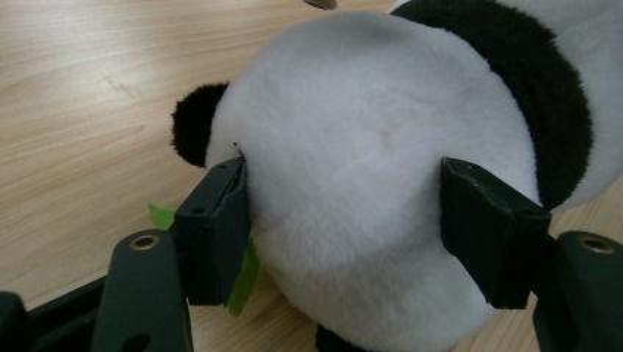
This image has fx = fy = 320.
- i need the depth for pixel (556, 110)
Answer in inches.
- 4.8 in
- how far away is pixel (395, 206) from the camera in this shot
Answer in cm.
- 9.3 cm
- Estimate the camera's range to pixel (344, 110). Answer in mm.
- 95 mm
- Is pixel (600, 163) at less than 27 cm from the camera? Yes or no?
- yes
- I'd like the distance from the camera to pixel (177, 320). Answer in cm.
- 5.0 cm
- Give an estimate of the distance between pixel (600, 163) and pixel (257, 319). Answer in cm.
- 15.1 cm
